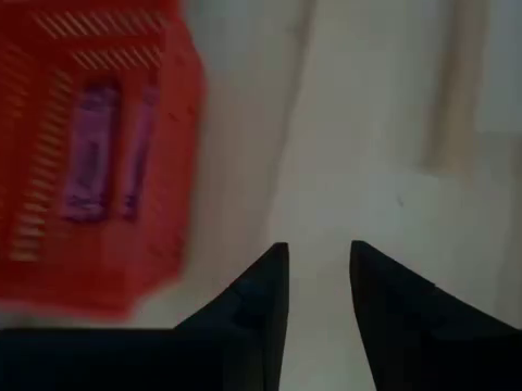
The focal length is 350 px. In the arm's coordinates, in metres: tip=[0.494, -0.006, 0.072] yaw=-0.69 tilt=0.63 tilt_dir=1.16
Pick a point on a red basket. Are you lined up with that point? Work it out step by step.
Red basket: at (63, 173)
Where the gripper would land if it went straight down: (335, 268)
Error right in the picture ≈ -0.159 m
Error up in the picture ≈ 0.056 m
Picture right, in the arm's axes = (cos(yaw), sin(yaw)) = (cos(-0.69), sin(-0.69)) = (0.771, -0.637)
Picture up, in the arm's axes = (-sin(yaw), cos(yaw)) = (0.637, 0.771)
Move = error right × picture right + error up × picture up = -0.159 × (0.771, -0.637) + 0.056 × (0.637, 0.771) = (-0.087, 0.144) m
Goal = tip + move = (0.494, -0.006) + (-0.087, 0.144) = (0.407, 0.138) m
Distance to move = √((-0.087)² + 0.144²) = 0.168 m
Lined up (within 0.02 m)? 0.168 ≥ 0.02, so no
